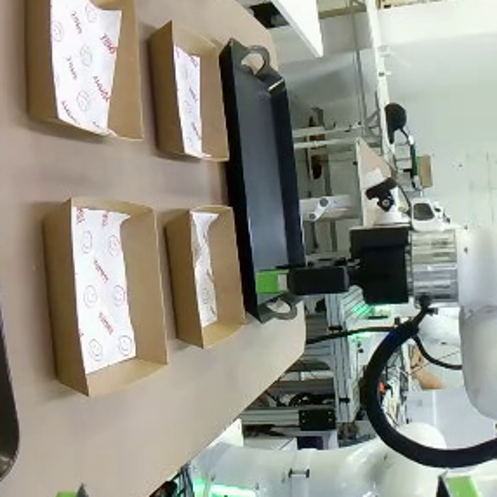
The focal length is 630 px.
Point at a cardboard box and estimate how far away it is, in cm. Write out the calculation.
Position in the image: (138, 230)
Opposite edges: (97, 200), (113, 390)
Span in the image = sqrt((113 - 97)**2 + (390 - 200)**2) = 191 px
Physical span ~ 15.6 cm
Distance from the camera = focal length * physical span / span in the image = 630 * 15.6 / 191 = 51.5 cm
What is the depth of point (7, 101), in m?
0.399
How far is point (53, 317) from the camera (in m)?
0.440
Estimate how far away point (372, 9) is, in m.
3.620
